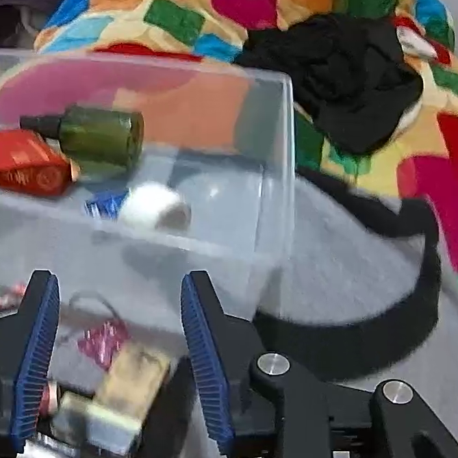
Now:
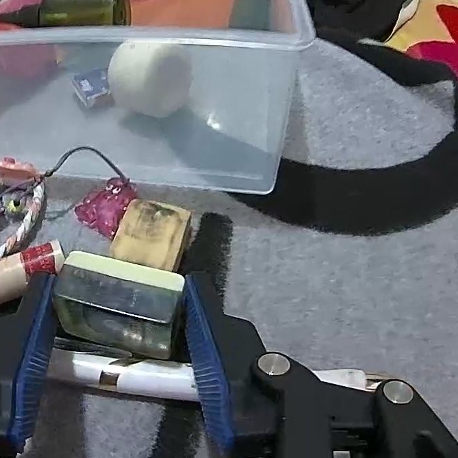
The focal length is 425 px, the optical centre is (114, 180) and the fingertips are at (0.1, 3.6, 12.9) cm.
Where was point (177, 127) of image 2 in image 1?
[171, 269]
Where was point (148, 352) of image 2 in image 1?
out of view
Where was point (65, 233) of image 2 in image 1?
[67, 358]
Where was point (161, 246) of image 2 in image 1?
[142, 389]
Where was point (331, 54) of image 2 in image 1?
[319, 204]
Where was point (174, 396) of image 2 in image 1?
out of view
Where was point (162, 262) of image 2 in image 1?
[141, 403]
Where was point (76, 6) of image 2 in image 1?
[94, 124]
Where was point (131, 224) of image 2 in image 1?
[121, 364]
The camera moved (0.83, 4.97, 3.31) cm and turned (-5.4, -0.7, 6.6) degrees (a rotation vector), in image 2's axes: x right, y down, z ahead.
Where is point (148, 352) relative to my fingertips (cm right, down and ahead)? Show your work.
Match in image 1: out of view, so can't triangulate
Depth ≈ 11.6 cm
Right of the camera ≈ 1.0 cm
Down from the camera ≈ 5.0 cm
Offset = (right, down, depth) − fingertips = (1.0, 5.0, 11.6) − (0.1, 3.6, 12.9) = (0.9, 1.4, -1.3) cm
Would closing now pinch that exact spot? yes
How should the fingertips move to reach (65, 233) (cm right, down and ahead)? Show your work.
Match in image 1: (67, 358)
Lens distortion: too large to triangulate
Depth ≈ 16.9 cm
Right of the camera = (x − centre x) × depth / focal length = (65 − 114) × 16.9 / 425 = -1.9 cm
Down from the camera = (y − centre y) × depth / focal length = (233 − 180) × 16.9 / 425 = 2.1 cm
Offset = (right, down, depth) − fingertips = (-1.9, 2.1, 16.9) − (0.1, 3.6, 12.9) = (-2.0, -1.5, 4.0) cm
Would closing now pinch that exact spot? no
